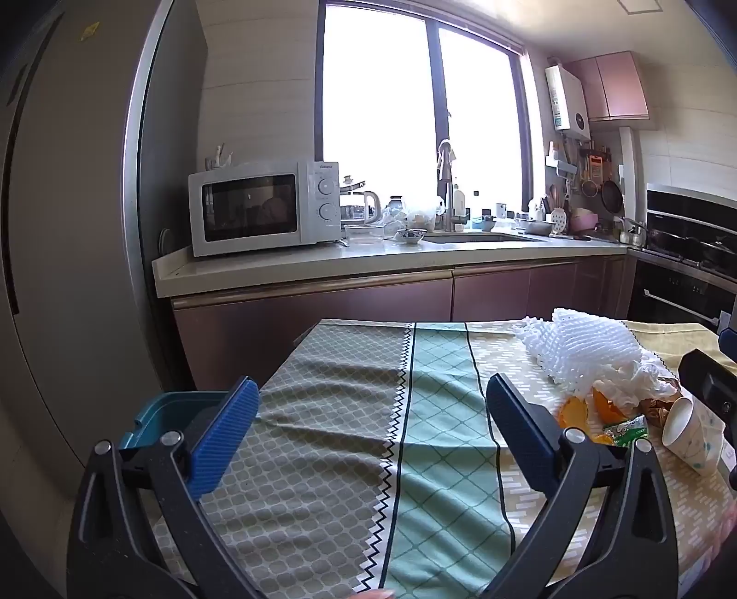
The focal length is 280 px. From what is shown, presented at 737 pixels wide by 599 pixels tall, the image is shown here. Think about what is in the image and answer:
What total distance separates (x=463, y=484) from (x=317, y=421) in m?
0.146

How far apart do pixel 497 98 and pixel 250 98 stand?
1.493 meters

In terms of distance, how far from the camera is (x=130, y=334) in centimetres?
42.5

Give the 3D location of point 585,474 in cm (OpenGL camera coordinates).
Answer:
(5.1, -4.3, -4.3)

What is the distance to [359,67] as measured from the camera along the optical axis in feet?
3.563

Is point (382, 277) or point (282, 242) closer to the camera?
point (382, 277)

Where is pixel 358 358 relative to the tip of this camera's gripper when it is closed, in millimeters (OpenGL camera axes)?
(-17, -45, -238)

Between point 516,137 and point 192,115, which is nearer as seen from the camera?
point 192,115

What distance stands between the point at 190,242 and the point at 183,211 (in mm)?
111

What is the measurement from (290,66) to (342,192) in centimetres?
65.8

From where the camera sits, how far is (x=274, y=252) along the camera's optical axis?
748 millimetres

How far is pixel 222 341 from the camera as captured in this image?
1.930ft

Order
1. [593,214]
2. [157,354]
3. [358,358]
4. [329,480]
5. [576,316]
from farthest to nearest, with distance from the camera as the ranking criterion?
[593,214] → [157,354] → [358,358] → [576,316] → [329,480]

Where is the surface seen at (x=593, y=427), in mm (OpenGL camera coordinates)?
(226, -133, -201)

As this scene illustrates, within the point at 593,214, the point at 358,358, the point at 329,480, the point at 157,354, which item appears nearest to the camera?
the point at 329,480

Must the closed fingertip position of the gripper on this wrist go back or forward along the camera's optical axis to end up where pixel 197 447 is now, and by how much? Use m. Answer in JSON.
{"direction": "back", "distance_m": 0.070}

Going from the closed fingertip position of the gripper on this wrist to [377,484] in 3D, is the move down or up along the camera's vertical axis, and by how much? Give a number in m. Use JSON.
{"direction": "down", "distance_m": 0.106}

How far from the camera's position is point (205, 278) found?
0.538 metres

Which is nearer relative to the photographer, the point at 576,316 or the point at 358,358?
the point at 576,316

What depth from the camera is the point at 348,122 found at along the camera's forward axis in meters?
1.165

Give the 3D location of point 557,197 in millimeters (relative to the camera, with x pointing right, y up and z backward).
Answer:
(1221, 658, -1490)

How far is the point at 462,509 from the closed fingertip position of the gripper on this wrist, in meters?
0.129

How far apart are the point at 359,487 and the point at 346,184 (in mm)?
1070

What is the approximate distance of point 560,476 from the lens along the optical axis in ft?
0.167

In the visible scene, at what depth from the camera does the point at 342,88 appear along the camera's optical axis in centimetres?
110.0

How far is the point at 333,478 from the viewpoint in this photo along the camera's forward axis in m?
0.187

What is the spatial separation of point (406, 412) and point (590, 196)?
224.6cm
